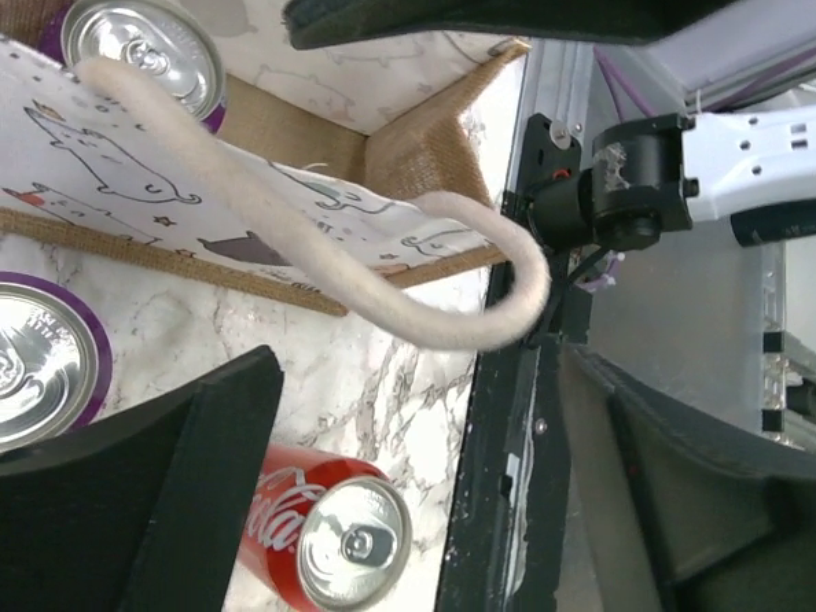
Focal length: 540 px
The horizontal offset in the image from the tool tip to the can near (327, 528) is 4.0 cm left.
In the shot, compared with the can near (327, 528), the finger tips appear higher.
